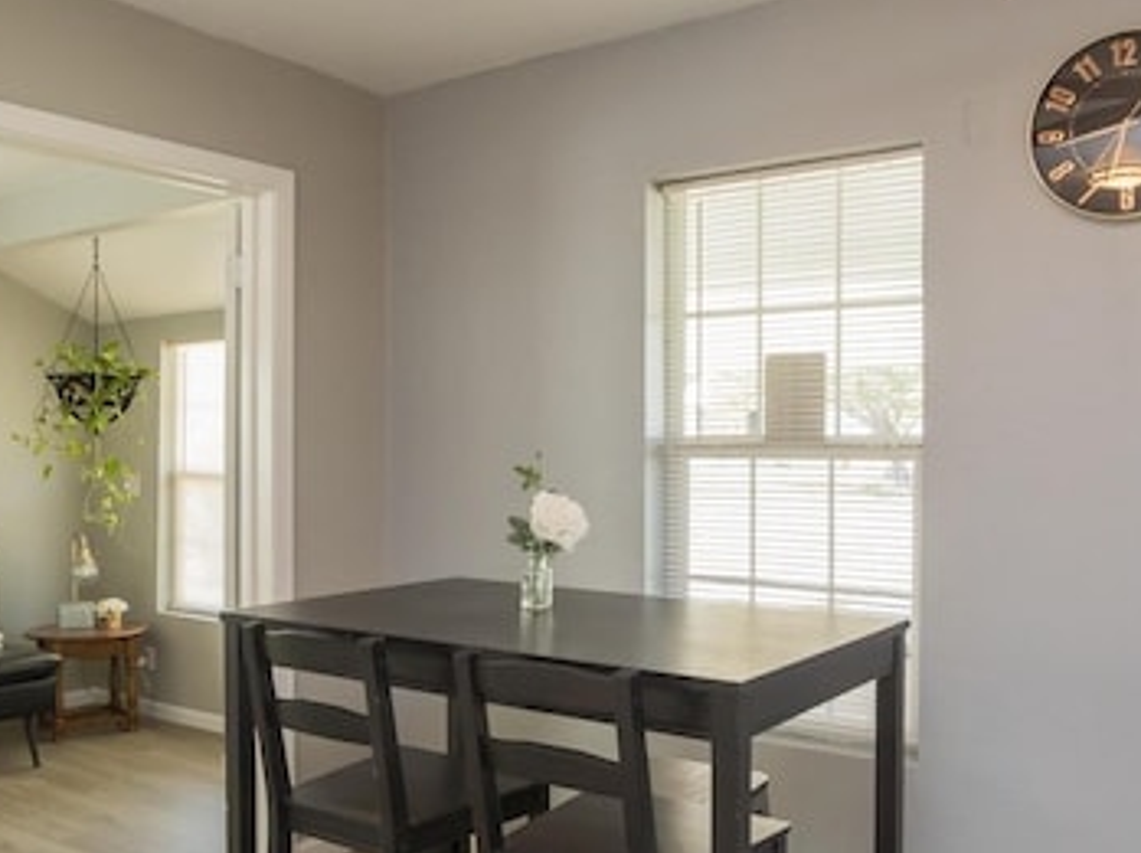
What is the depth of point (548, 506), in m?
2.486
